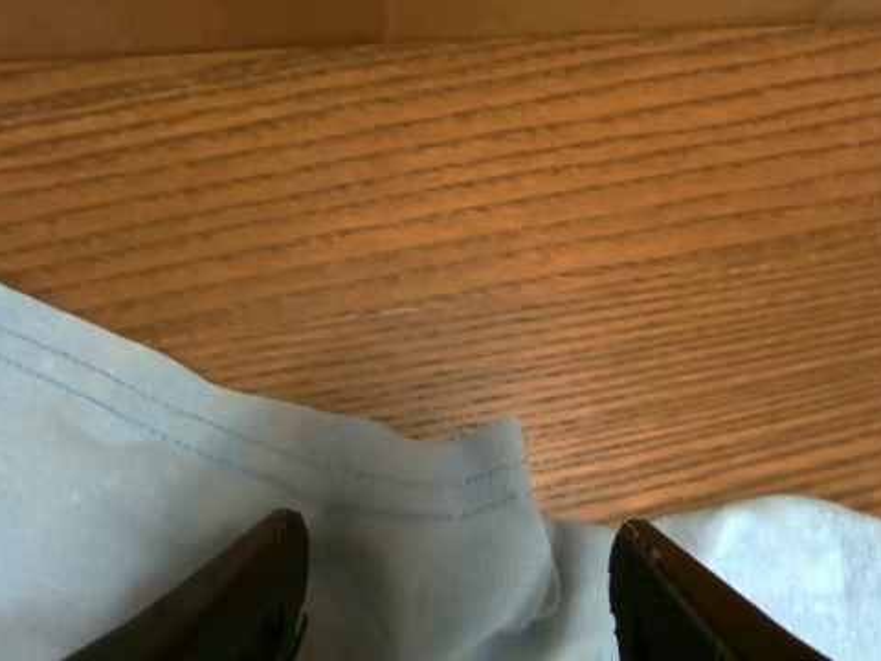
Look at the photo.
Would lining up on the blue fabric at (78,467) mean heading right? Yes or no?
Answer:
no
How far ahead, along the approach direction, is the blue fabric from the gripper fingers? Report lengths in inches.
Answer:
1.1 inches
